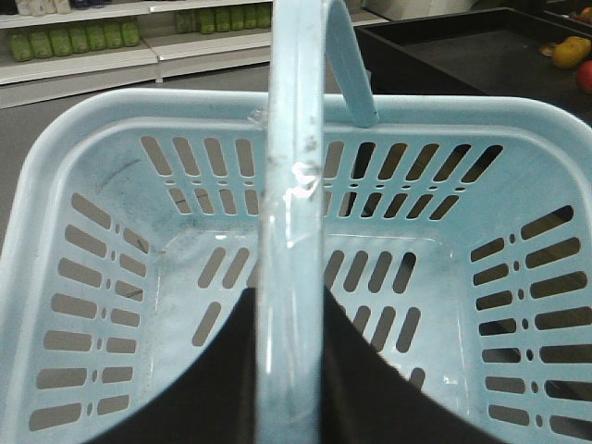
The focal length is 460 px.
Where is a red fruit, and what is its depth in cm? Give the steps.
Position in the image: (585, 74)
Edge pixels: (584, 62), (584, 91)
Size in pixels = 91 − 62 = 29 px
Real size ≈ 8.0 cm
Depth = focal length × real size / size in pixels = 460 × 8.0 / 29 = 126.9 cm
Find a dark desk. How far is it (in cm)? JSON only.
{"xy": [444, 55], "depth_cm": 147.4}
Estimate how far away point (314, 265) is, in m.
0.096
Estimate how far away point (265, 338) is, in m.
0.087
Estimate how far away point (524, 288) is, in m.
0.253
